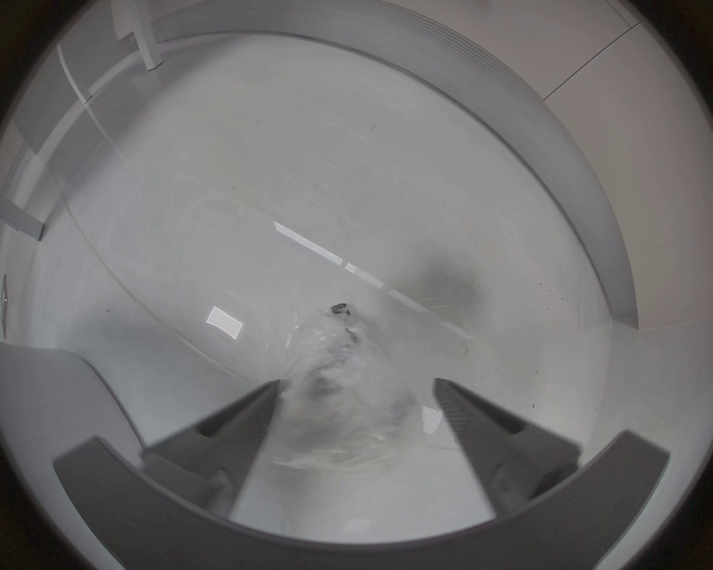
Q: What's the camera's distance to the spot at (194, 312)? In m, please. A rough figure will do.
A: 0.10
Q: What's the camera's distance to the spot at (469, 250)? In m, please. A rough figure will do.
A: 0.17
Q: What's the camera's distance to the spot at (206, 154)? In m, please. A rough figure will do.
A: 0.12
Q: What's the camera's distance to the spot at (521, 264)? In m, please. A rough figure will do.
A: 0.19
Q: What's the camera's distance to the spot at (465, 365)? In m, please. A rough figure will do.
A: 0.15
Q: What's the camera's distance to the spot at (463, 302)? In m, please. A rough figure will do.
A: 0.16
